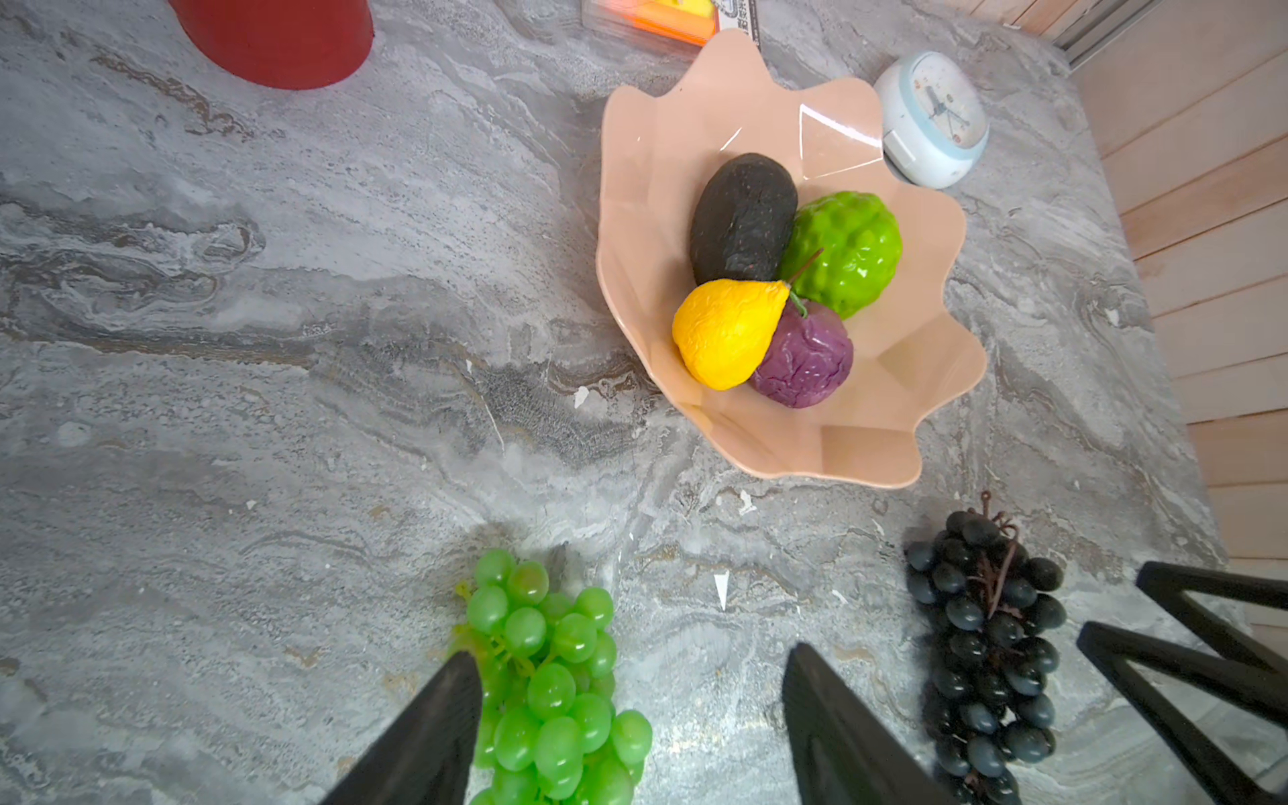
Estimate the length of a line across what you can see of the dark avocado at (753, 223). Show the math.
Physical size ≈ 5.8 cm
Edge pixels: (694, 212), (791, 231)
Size in pixels = √((791 - 694)² + (231 - 212)²) = 99 px
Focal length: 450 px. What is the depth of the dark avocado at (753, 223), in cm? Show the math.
Depth = focal length × physical size / size in pixels = 450 × 5.8 / 99 = 26.4 cm
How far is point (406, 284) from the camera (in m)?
0.242
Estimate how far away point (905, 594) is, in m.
0.303
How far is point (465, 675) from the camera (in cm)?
8.6
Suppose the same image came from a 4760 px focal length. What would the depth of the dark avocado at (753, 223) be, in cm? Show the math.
Depth = focal length × physical size / size in pixels = 4760 × 5.8 / 99 = 278.9 cm
